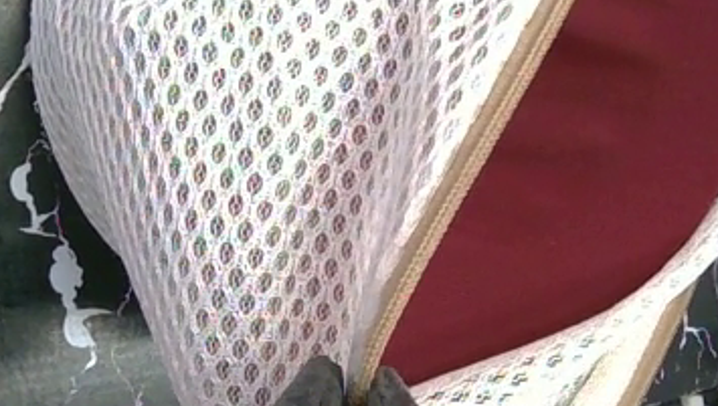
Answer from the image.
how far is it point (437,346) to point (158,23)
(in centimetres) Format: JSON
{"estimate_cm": 8.4}
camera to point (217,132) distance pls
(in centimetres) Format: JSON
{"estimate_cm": 15.5}
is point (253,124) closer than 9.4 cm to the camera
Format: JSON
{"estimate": false}
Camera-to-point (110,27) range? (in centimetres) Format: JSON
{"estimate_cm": 16.3}
